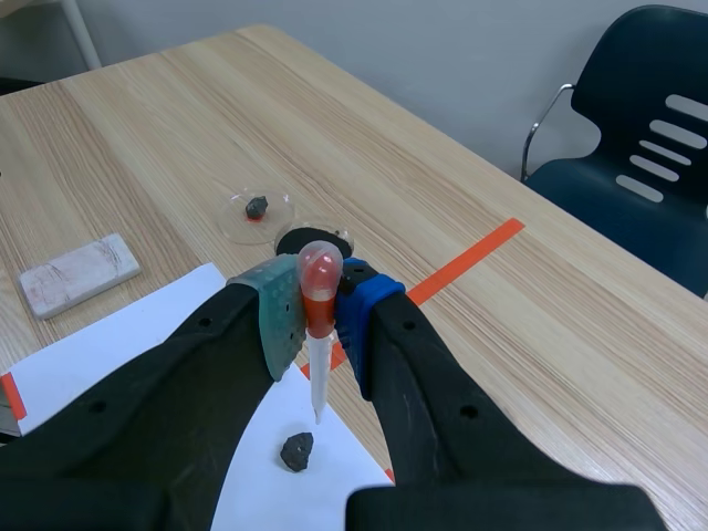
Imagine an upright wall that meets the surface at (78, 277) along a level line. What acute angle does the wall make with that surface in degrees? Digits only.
88
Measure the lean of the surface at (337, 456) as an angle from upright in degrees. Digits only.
90
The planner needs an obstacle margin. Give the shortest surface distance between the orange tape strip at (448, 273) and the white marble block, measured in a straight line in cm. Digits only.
28
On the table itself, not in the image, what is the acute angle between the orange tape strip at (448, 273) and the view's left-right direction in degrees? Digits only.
39
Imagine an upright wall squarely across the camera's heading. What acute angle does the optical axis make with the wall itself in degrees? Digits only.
38
